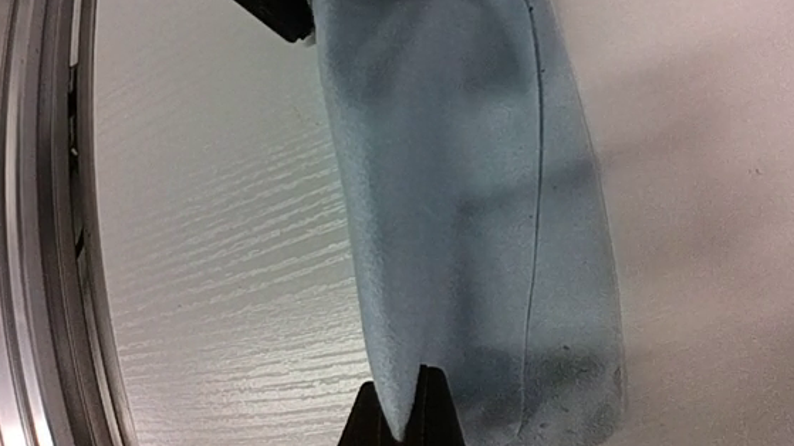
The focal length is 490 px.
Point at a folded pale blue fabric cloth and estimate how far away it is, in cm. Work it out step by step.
Location: (465, 165)
Endpoints: (347, 212), (598, 170)
Size in the image = √((598 − 347)² + (212 − 170)²) = 254 px
Physical size ≈ 6.0 cm
Depth = focal length × physical size / size in the image = 490 × 6.0 / 254 = 11.6 cm
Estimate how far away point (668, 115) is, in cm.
10.5
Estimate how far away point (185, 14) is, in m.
0.16
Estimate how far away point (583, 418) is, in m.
0.09
